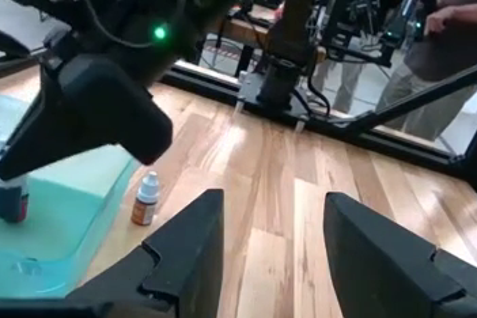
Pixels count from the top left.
how far forward must the claw go to be level with the bottle at (147, 195)
A rough figure will do. Answer: approximately 237 mm
L/R offset to the bottle at (147, 195) from the tips? A rough figure will do. Answer: left by 91 mm
